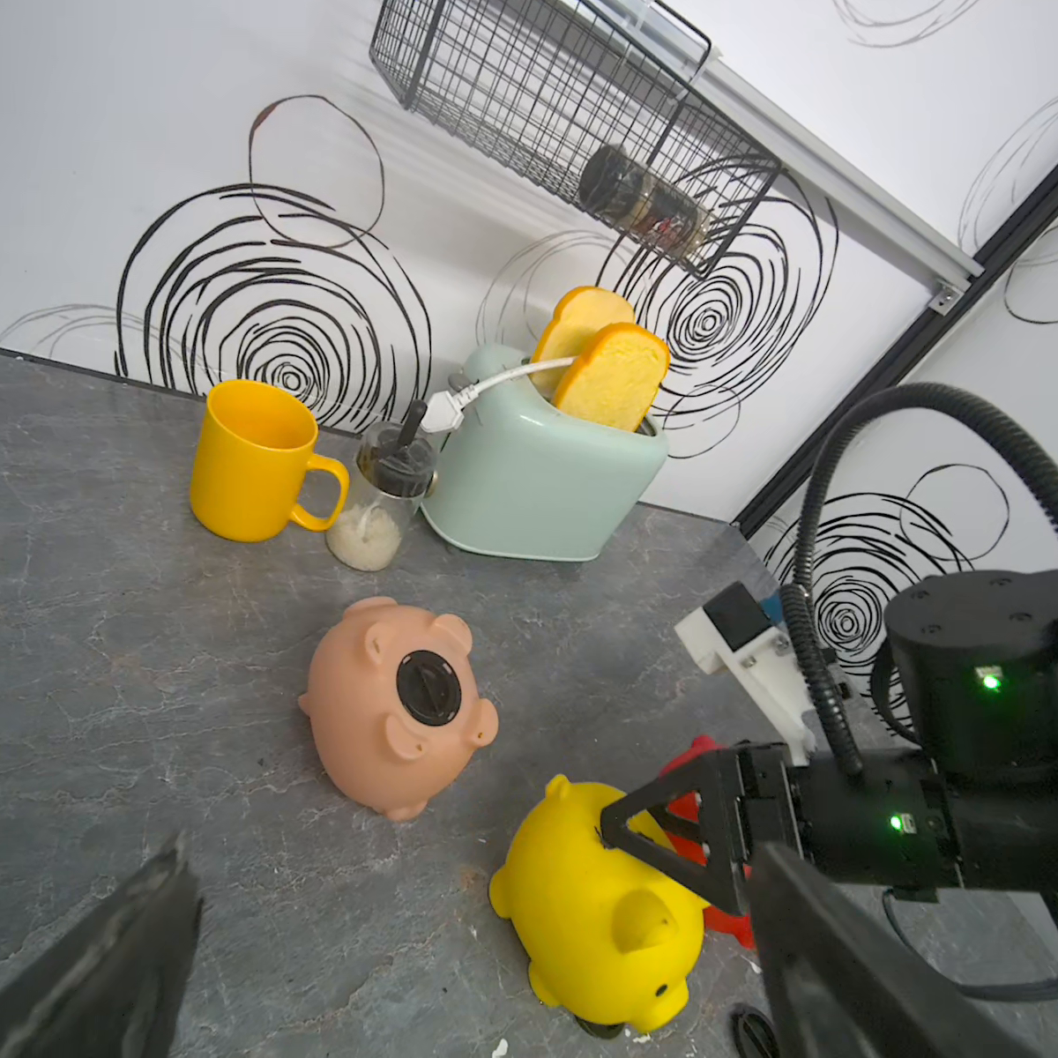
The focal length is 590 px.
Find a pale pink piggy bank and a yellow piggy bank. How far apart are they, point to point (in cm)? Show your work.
Pale pink piggy bank: pixel (401, 718), depth: about 32.4 cm
Yellow piggy bank: pixel (607, 923), depth: about 31.1 cm
Offset in the image plane: about 14.6 cm
Depth offset = 32.4 - 31.1 = 1.3 cm
Total distance = sqrt(offset in the image plane^2 + depth offset^2) = sqrt(14.6^2 + 1.3^2) = 14.7 cm
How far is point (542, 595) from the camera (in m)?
0.61
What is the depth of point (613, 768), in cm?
49.8
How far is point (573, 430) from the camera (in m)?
0.52
